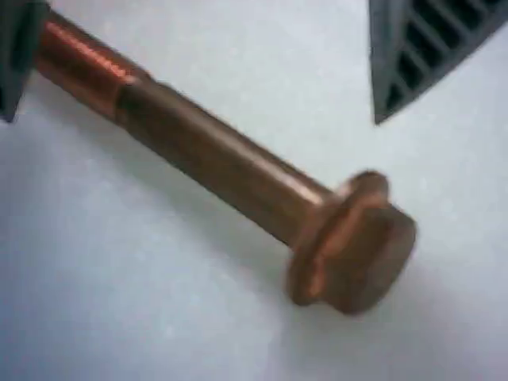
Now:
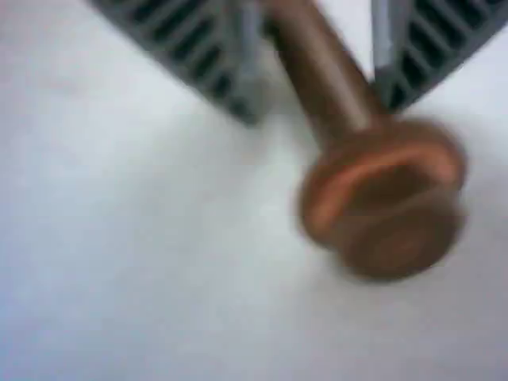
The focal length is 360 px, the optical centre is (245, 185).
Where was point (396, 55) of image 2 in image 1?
moved
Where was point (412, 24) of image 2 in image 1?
on the gripper
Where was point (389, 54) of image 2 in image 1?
moved
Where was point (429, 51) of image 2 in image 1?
on the gripper
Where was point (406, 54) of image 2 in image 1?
on the gripper
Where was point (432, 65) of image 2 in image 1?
on the gripper
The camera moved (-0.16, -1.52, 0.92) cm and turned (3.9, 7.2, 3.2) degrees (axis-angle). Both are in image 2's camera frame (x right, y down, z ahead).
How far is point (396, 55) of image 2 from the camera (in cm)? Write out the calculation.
Same point in image 1: it moved, so can't triangulate
Estimated depth ~ 8.4 cm
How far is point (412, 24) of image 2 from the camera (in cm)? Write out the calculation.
Same point in image 1: it moves with the camera, so can't triangulate
Estimated depth ~ 7.7 cm
